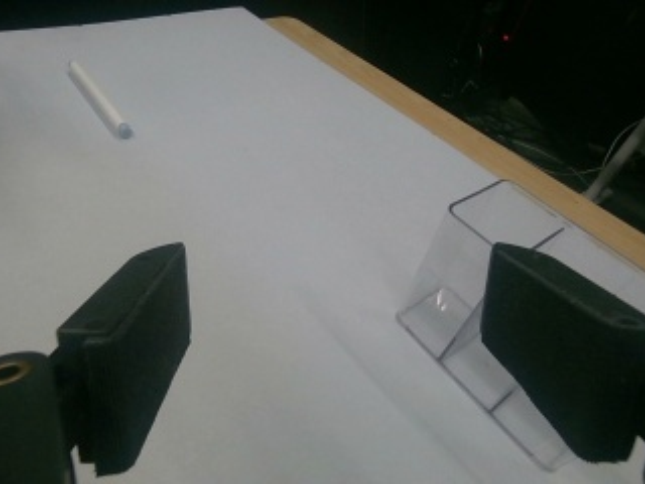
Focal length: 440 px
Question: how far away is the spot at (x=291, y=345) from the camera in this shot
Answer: Close to 0.280 m.

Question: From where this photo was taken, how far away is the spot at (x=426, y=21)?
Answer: It's roughly 1.717 m from the lens.

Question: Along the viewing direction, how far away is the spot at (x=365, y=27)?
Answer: It's about 1.649 m away.

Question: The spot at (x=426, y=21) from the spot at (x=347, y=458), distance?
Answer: That's roughly 1.810 m.

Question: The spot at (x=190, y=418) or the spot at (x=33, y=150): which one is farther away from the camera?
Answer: The spot at (x=33, y=150) is deeper.

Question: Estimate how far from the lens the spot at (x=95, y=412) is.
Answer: About 0.062 m.

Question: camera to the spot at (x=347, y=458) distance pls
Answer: Somewhere near 0.238 m.

